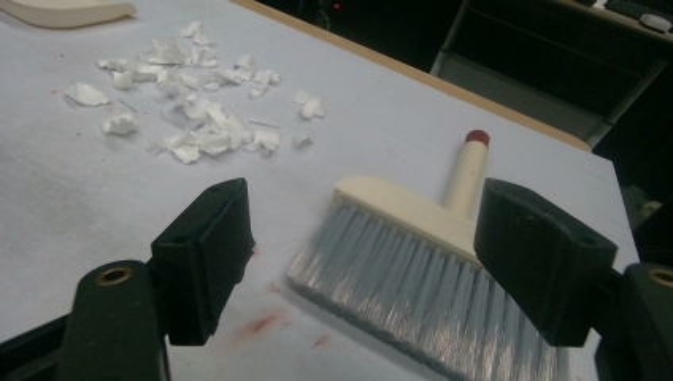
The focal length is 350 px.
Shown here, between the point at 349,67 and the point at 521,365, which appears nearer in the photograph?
the point at 521,365

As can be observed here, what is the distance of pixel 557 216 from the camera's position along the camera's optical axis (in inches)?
2.92

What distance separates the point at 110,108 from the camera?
0.26 metres

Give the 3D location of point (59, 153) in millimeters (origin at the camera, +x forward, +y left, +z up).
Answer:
(218, 176, 24)

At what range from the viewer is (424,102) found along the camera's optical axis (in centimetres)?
40.4

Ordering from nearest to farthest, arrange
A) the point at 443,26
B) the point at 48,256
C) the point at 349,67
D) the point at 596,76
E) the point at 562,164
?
the point at 48,256 < the point at 562,164 < the point at 349,67 < the point at 596,76 < the point at 443,26

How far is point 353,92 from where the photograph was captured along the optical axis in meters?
0.38

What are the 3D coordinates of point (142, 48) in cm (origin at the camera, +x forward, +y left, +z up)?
(34.4, 19.4, 14.2)

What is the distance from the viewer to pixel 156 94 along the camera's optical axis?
0.951 ft

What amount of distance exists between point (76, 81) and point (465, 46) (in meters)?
1.59

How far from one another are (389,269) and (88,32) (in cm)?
37.3

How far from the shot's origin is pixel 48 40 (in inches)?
12.31

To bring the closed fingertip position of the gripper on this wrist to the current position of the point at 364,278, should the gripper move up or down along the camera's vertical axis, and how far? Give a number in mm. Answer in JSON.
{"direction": "down", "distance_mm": 42}

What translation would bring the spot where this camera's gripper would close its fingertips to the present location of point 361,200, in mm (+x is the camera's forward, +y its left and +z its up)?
(106, -7, 0)

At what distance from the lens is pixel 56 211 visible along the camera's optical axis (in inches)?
7.37

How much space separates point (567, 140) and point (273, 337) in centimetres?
47.6

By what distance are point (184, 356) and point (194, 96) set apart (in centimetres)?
22.4

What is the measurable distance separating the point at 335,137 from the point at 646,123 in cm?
165.8

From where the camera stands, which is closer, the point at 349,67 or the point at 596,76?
the point at 349,67

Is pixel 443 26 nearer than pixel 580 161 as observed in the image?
No

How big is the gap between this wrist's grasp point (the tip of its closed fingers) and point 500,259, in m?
0.04

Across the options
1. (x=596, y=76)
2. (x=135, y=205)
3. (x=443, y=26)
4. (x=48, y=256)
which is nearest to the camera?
(x=48, y=256)

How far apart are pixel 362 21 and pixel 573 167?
171.1 cm

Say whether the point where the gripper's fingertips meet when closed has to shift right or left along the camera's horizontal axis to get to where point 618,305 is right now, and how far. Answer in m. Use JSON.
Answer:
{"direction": "right", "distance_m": 0.043}

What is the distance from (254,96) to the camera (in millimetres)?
326

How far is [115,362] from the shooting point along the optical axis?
4.7 centimetres

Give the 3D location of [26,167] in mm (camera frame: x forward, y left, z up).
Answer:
(204, 185, 14)
